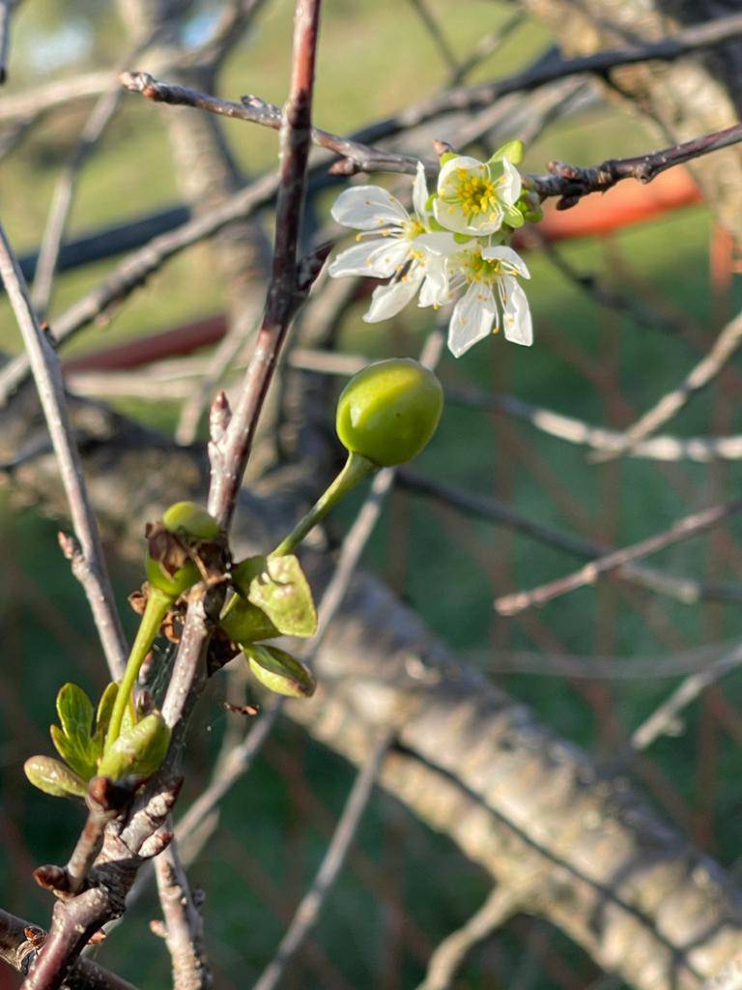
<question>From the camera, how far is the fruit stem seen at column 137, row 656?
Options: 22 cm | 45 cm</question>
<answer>22 cm</answer>
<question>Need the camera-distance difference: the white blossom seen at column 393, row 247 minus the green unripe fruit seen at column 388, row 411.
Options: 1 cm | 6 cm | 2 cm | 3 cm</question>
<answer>6 cm</answer>
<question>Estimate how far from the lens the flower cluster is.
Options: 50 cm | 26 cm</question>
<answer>26 cm</answer>
